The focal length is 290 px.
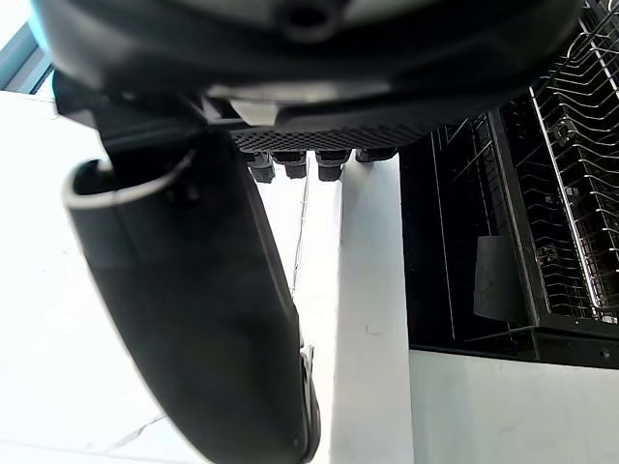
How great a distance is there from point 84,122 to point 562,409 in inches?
10.34

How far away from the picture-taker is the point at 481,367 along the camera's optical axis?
0.176 meters

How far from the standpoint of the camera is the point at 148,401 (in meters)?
0.128

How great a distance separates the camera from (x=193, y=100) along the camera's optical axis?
2.16 inches

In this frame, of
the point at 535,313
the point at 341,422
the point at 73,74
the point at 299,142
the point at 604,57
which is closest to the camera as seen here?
the point at 73,74

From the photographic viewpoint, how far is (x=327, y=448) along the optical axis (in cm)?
10.8

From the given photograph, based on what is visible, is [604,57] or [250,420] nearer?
[250,420]

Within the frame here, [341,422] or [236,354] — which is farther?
[341,422]

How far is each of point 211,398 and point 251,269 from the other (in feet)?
0.095

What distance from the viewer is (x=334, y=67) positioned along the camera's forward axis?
0.156 feet

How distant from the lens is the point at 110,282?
0.169 ft

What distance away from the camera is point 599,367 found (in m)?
0.199

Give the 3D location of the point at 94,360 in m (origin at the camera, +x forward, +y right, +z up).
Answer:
(0.129, -0.096, -0.054)

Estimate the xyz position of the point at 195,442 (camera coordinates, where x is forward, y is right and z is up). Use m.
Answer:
(0.066, -0.026, -0.046)

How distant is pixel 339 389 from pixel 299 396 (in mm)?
47

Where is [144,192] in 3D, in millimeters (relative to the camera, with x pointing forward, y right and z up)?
(49, -28, 7)

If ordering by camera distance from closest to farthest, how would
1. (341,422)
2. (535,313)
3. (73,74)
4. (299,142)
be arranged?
(73,74)
(299,142)
(341,422)
(535,313)

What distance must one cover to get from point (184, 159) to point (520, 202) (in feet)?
0.943

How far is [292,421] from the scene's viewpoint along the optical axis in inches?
2.83

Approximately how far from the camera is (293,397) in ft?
0.234

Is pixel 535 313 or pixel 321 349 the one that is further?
pixel 535 313

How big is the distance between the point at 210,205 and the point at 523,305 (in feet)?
0.780
